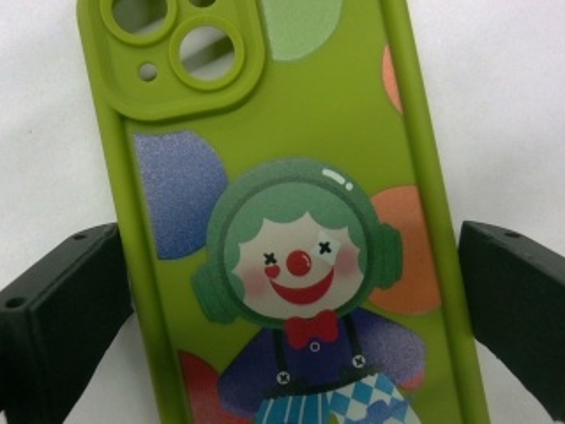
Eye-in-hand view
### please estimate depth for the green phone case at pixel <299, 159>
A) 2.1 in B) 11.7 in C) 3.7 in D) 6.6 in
C) 3.7 in

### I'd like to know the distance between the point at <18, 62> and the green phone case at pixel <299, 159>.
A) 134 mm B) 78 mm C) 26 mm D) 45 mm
B) 78 mm

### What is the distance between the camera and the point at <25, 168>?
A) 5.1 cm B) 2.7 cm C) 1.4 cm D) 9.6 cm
D) 9.6 cm

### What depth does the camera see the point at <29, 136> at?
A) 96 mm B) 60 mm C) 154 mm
A) 96 mm

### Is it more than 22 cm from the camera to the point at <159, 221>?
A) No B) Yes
A) No

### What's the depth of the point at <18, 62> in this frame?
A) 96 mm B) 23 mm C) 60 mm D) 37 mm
A) 96 mm

